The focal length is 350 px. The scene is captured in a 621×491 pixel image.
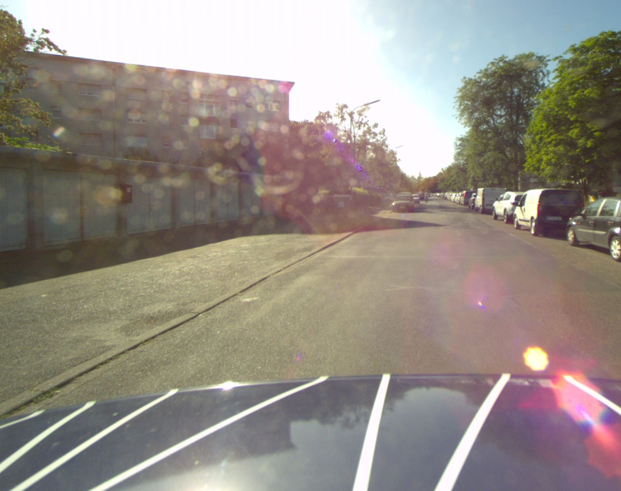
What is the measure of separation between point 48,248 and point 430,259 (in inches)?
445

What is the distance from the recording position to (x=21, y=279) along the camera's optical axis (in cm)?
910

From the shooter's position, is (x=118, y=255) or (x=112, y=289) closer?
(x=112, y=289)

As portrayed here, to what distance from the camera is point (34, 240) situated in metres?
12.0

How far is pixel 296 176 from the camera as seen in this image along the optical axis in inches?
1171

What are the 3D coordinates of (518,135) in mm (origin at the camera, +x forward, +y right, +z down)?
(41153, 27745, -14405)

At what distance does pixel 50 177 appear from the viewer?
1245cm

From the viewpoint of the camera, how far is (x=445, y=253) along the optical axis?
9.30 meters

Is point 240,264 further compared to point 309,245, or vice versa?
point 309,245

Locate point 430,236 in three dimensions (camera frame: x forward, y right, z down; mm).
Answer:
(12820, 4590, -285)

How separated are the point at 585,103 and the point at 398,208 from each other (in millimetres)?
15678

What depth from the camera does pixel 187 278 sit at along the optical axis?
839cm

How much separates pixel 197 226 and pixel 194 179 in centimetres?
230

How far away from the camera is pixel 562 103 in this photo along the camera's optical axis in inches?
667

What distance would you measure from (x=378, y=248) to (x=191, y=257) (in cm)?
530

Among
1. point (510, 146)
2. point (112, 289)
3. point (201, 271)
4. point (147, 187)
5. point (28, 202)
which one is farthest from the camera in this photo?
point (510, 146)

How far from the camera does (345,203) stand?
26588 mm

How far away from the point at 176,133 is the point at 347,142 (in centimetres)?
2369

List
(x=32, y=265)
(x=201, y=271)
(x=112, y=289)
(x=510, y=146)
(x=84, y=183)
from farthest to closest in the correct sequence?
(x=510, y=146) → (x=84, y=183) → (x=32, y=265) → (x=201, y=271) → (x=112, y=289)

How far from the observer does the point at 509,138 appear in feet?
133

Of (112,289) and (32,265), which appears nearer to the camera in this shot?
(112,289)

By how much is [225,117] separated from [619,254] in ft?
147

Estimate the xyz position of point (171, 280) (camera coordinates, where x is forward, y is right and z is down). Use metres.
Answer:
(8.11, -2.67, 0.65)
